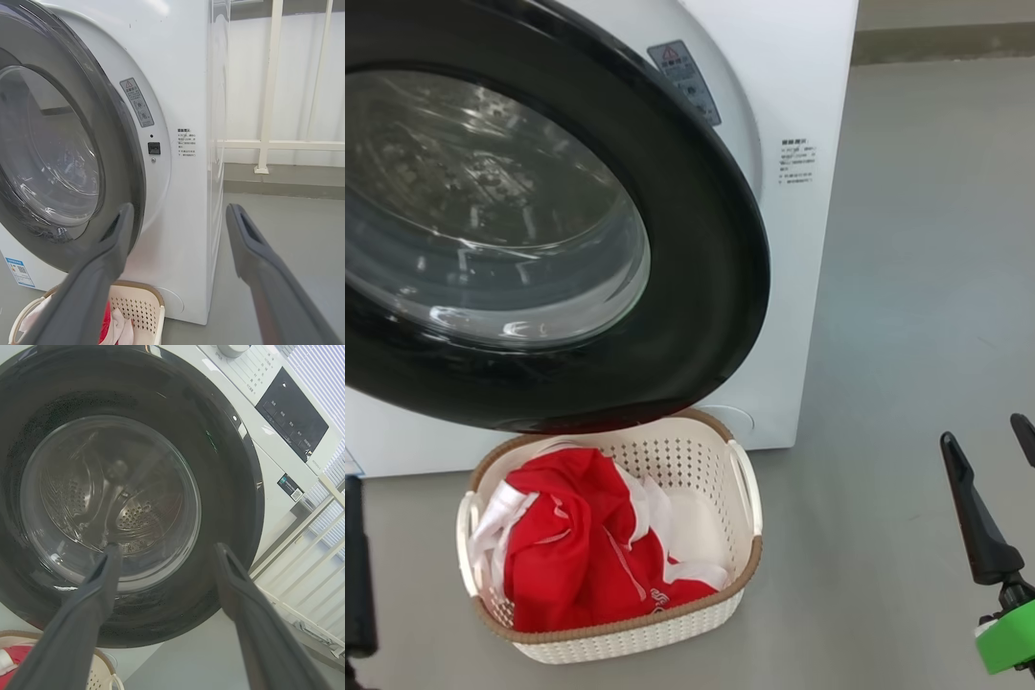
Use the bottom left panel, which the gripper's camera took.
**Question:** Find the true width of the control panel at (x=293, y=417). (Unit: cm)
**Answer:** 8.4 centimeters

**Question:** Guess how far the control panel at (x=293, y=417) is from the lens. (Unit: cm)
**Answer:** 42.4 centimeters

